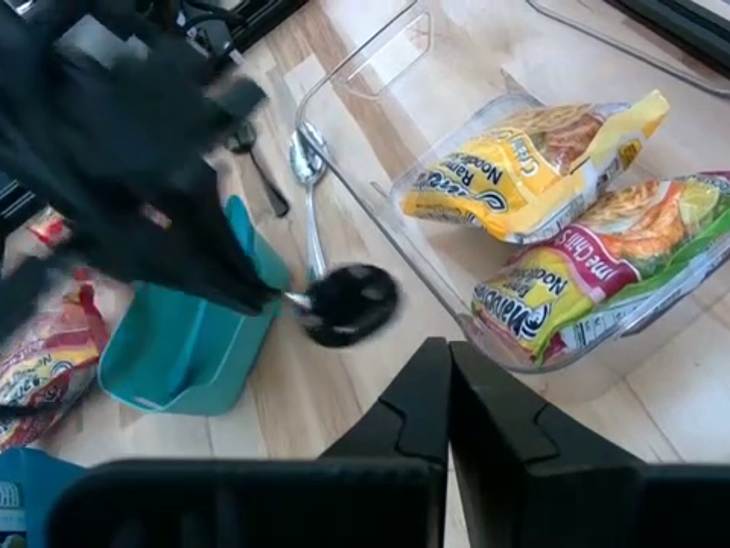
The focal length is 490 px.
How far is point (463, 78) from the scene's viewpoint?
428 millimetres

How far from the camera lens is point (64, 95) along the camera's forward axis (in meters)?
0.212

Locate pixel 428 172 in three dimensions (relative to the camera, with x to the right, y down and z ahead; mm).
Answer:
(40, -64, 309)

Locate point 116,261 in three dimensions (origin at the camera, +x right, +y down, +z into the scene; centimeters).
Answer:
(-11.3, -0.6, 23.5)

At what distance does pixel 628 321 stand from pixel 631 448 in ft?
0.341

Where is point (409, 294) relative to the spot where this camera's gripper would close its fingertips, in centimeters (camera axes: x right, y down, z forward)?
(1.4, -0.4, 24.7)

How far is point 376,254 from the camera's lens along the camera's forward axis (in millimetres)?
386

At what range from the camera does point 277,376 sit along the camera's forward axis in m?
0.381

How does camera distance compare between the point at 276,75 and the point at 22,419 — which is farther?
the point at 276,75

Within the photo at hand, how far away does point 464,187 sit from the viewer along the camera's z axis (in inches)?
10.93

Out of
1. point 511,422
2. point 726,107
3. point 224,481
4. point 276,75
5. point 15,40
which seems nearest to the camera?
point 224,481

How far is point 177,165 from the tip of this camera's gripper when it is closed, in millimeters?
150

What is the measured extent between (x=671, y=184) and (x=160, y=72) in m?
0.217

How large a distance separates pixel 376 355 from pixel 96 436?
0.908 feet

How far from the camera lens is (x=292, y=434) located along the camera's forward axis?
13.81 inches

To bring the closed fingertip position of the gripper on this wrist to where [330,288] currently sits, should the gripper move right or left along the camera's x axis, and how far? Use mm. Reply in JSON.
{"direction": "left", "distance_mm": 36}

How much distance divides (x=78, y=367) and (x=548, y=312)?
40.7 centimetres

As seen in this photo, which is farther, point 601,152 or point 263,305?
point 263,305

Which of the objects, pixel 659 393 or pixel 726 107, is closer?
pixel 659 393

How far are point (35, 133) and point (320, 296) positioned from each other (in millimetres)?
139

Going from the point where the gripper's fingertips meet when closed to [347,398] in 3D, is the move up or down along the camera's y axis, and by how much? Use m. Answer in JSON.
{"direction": "down", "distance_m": 0.067}

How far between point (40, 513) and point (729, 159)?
523 millimetres

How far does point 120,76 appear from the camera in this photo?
196mm

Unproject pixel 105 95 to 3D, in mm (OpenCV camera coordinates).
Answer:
(-99, -69, 197)

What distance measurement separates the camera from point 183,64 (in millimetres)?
203

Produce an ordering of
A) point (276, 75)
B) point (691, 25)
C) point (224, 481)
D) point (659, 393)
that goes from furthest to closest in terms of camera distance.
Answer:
point (276, 75), point (691, 25), point (659, 393), point (224, 481)

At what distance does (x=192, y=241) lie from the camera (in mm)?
254
